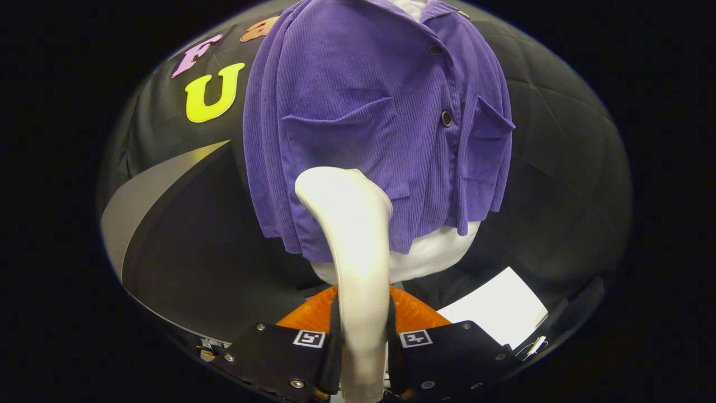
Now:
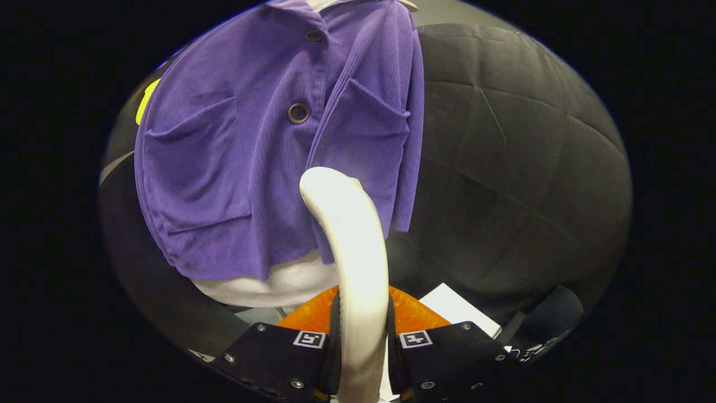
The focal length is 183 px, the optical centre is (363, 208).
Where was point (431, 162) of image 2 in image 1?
hidden
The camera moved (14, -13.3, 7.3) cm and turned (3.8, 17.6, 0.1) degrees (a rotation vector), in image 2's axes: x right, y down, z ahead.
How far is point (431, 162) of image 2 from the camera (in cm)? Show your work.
Same point in image 1: hidden, so can't triangulate
Estimated depth ≈ 56.0 cm
